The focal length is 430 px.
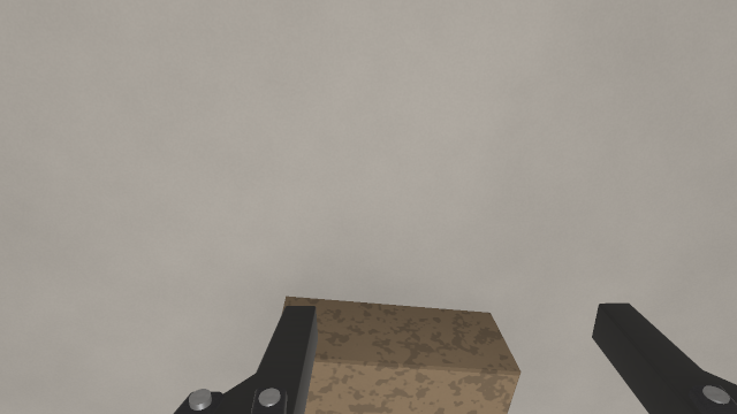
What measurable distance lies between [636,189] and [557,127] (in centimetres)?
3.9

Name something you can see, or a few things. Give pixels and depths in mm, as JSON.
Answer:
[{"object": "box", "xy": [408, 360], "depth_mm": 134}]

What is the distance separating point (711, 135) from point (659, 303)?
0.220 ft

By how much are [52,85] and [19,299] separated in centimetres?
8.1

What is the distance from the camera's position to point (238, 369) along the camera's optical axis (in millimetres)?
171

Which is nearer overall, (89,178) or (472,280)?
(89,178)

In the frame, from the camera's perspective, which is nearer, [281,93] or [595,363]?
[281,93]

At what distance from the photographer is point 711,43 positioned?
0.132 meters

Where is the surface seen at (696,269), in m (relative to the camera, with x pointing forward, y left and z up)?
(0.163, -0.125, -0.024)

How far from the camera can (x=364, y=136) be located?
0.452 ft

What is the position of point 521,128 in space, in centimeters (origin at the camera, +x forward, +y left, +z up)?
(13.9, -5.0, 2.6)

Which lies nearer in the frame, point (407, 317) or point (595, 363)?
point (407, 317)

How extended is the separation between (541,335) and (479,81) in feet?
0.344

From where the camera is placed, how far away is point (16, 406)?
17.3cm

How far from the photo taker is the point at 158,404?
0.176 metres

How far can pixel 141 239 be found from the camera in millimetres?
148

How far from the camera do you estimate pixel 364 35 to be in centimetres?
12.7

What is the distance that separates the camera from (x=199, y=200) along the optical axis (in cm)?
14.3
